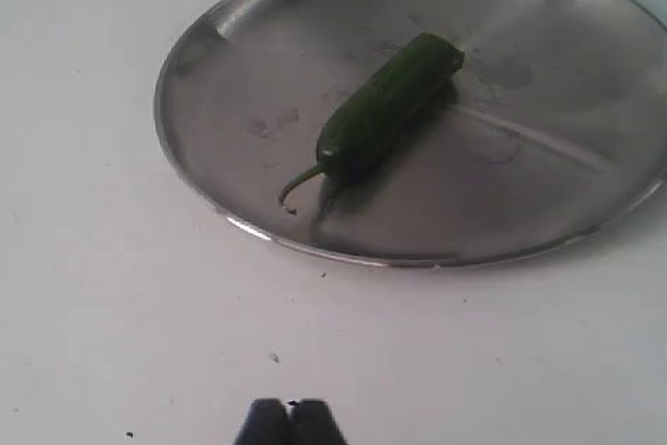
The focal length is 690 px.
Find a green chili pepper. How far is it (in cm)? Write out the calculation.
Pixel: (359, 133)
Edges: (345, 102), (389, 146)
Span in pixels = sqrt((389 - 345)^2 + (146 - 102)^2) = 62 px
True span: about 2.9 cm
Depth = focal length * true span / span in pixels = 690 * 2.9 / 62 = 32.3 cm
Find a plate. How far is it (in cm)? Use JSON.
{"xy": [567, 120], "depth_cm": 34.2}
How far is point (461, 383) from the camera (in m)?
0.251
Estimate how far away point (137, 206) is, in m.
0.335
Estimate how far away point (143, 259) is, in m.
0.309
